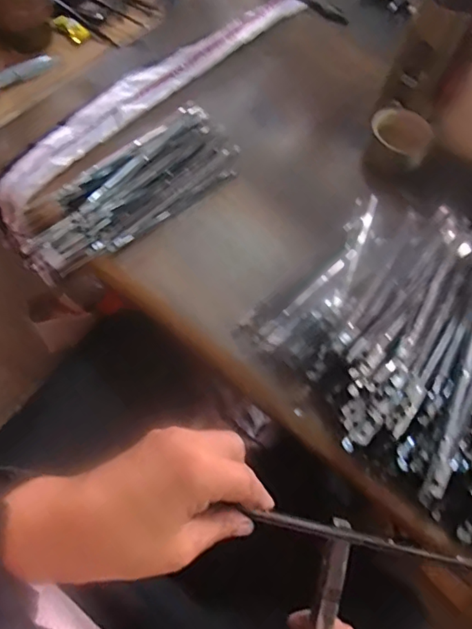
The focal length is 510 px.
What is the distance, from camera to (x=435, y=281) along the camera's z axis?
1.481ft

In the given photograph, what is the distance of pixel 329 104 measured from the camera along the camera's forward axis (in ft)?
1.966

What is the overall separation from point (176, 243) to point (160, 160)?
0.315 ft

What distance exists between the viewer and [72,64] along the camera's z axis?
61.6 centimetres

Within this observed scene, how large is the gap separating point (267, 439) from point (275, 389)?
0.511 meters

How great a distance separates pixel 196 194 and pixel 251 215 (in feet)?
0.205

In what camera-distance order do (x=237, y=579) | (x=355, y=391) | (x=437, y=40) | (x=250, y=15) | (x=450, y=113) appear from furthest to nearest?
1. (x=250, y=15)
2. (x=237, y=579)
3. (x=450, y=113)
4. (x=437, y=40)
5. (x=355, y=391)

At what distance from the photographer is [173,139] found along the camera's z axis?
1.765 ft

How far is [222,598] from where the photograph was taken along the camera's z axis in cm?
59.0

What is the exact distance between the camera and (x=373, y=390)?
392mm

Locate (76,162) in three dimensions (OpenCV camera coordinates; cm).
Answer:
(-17.3, -16.5, 53.0)

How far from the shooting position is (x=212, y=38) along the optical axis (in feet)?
2.086

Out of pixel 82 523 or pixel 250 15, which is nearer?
pixel 82 523

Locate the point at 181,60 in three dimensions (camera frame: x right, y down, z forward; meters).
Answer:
(-0.068, -0.320, 0.612)

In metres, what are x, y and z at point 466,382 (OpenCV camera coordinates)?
(0.176, 0.051, 0.408)

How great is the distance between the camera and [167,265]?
497 millimetres

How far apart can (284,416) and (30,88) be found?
48.5 centimetres

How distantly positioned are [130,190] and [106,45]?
0.890ft

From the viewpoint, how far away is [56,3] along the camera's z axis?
0.619m

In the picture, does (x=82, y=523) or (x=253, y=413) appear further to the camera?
(x=253, y=413)

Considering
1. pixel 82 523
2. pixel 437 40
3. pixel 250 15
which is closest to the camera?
pixel 82 523

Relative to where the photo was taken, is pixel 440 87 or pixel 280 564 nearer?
pixel 440 87

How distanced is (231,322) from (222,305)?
0.072ft
